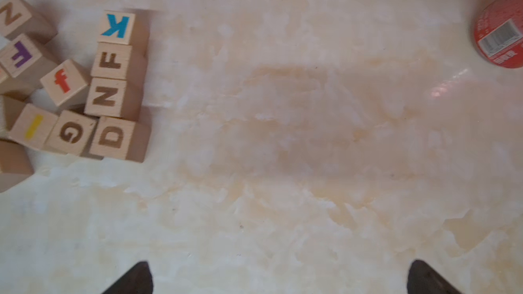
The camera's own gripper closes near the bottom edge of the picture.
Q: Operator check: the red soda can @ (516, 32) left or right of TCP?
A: right
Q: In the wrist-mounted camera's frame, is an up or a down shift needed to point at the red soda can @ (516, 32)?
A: up
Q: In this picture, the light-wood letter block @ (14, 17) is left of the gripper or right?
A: left
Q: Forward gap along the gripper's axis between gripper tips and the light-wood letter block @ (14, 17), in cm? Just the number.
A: 18.6
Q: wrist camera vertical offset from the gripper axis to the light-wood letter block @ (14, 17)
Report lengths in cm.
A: 6.6 up
